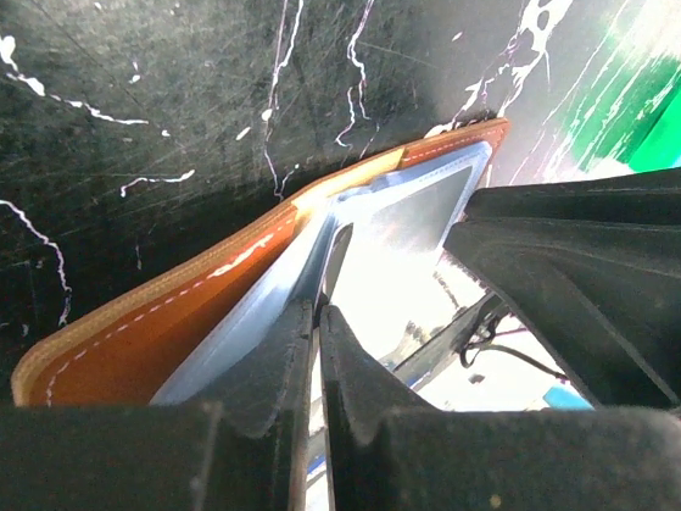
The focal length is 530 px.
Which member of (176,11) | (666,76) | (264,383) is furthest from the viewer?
(666,76)

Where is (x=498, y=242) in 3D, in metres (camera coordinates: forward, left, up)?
(0.167, -0.050, 0.004)

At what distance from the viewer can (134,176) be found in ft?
0.260

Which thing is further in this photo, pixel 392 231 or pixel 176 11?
pixel 392 231

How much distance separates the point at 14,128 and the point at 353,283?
10.8cm

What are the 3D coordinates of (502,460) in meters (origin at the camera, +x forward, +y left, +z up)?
(0.032, -0.010, -0.012)

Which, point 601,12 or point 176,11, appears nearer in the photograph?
point 176,11

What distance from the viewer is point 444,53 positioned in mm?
120

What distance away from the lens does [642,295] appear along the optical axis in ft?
0.482

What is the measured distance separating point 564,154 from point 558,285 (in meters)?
0.141

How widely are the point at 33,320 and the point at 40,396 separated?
0.044ft

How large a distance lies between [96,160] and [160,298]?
3.0cm

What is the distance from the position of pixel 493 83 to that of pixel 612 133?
0.221m

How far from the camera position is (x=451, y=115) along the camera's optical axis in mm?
146

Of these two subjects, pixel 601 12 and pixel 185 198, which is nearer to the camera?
pixel 185 198

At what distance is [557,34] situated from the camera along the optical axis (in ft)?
0.527

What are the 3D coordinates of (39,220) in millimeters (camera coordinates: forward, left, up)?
(72, 42, 5)

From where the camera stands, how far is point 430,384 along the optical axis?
528 mm

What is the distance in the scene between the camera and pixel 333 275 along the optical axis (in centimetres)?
13.9

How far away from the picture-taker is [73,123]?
0.216 feet

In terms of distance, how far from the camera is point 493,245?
0.171 m

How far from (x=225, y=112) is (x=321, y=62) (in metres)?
0.020

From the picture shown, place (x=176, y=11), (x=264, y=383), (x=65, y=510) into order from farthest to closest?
1. (x=264, y=383)
2. (x=176, y=11)
3. (x=65, y=510)
